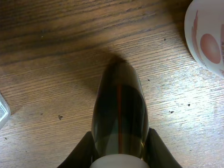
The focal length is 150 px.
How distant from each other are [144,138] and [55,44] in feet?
0.34

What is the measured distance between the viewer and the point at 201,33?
100 millimetres

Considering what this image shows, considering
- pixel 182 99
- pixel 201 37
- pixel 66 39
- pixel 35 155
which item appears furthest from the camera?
pixel 35 155

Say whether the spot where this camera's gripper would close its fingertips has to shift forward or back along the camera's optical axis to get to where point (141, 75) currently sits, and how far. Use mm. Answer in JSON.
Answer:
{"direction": "forward", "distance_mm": 49}

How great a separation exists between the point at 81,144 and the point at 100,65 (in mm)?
79

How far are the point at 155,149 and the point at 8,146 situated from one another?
183 millimetres

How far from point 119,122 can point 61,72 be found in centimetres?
8.5

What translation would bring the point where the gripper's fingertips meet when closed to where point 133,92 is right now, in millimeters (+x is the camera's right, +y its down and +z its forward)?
(13, -29, 2)

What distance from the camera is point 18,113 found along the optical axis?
157mm

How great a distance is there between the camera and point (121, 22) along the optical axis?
0.12 metres

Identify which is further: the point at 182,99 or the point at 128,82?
the point at 182,99

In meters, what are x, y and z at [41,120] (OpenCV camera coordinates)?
(-0.075, 0.039, 0.162)

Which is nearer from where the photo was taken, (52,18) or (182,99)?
(52,18)

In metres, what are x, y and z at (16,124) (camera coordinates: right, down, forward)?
(-0.103, 0.044, 0.163)

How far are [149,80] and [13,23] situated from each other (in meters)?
0.13

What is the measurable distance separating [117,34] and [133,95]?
59 mm

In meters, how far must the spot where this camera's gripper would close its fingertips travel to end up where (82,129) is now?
0.08

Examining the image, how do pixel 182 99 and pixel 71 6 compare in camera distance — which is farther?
pixel 182 99

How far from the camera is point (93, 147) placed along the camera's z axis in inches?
3.11

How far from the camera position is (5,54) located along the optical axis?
0.428 feet

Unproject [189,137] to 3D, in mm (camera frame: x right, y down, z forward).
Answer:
(93, 64, 180)

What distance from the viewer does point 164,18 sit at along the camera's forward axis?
0.403 ft

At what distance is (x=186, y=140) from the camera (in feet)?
0.60

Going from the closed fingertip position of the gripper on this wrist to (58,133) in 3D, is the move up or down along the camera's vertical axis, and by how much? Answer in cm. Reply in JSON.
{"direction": "down", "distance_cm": 2.2}

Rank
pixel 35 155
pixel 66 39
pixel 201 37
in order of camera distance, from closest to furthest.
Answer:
pixel 201 37
pixel 66 39
pixel 35 155

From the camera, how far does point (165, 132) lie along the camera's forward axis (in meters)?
0.17

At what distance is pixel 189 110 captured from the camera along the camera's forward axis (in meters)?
0.16
